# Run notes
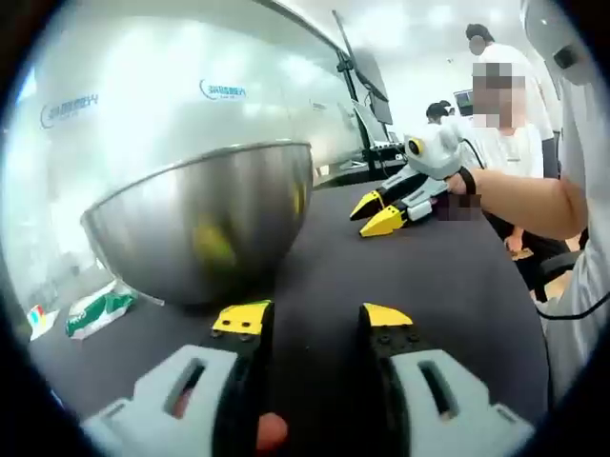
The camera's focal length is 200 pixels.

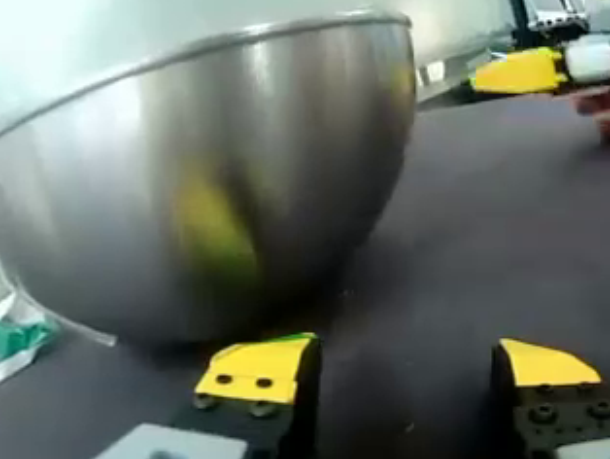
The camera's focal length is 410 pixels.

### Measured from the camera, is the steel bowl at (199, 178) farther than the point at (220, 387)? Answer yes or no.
Yes.

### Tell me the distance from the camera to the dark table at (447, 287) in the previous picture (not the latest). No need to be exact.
5 inches.

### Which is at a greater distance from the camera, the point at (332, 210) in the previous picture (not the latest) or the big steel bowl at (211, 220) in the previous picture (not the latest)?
Looks like the point at (332, 210) in the previous picture (not the latest).

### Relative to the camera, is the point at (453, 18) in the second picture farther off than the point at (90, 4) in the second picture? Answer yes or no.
Yes.

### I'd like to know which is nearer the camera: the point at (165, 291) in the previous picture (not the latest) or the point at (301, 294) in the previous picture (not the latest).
The nearer one is the point at (165, 291) in the previous picture (not the latest).

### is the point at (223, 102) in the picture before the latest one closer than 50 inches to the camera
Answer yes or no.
Yes.

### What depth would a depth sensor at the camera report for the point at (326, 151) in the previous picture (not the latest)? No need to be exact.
Estimated at 52 inches.

